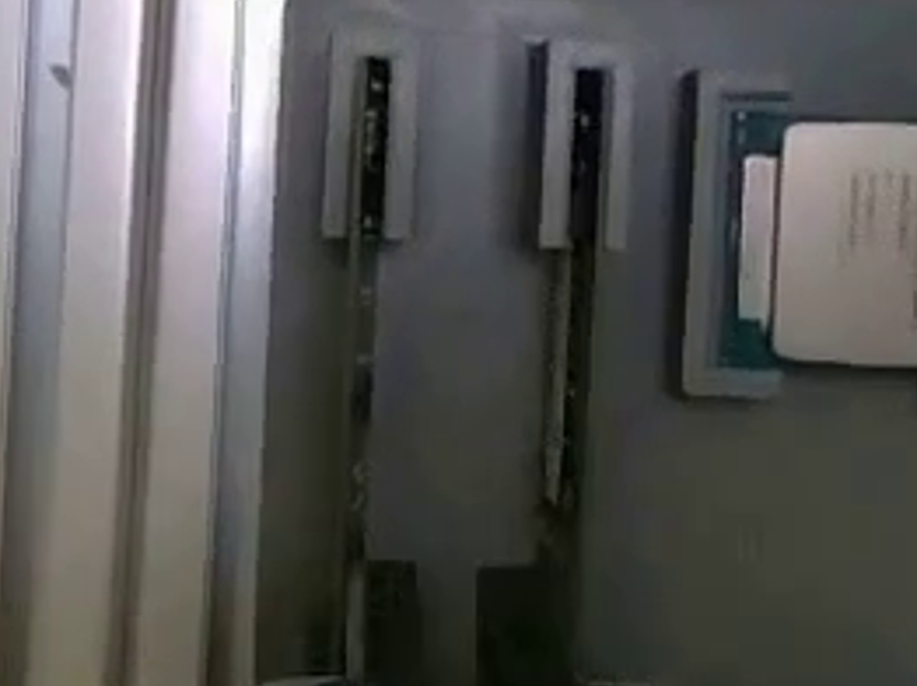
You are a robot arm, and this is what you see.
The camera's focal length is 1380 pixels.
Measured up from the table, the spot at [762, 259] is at 2.1 cm.
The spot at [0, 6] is 0.0 cm above the table.
